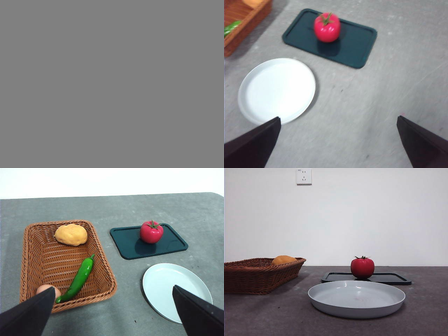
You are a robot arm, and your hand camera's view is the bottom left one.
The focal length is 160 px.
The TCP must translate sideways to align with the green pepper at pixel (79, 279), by 0.087 m left.
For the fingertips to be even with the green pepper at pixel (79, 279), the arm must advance 0.233 m.
